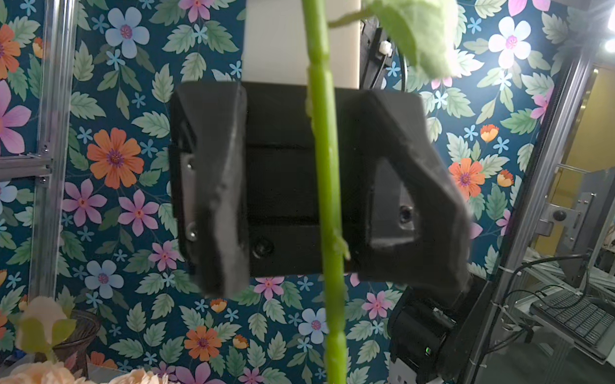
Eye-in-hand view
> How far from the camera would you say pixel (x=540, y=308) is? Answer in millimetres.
Estimated at 633 millimetres.
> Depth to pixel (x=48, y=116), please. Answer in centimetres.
Pixel (x=48, y=116) sits about 73.9 centimetres away.
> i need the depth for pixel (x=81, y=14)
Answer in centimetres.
Looks like 73.6 centimetres.
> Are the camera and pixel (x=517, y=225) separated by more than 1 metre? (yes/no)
no
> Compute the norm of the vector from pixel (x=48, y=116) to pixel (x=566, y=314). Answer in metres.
1.153 metres or so.
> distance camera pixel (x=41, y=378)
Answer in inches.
The depth is 8.0 inches.
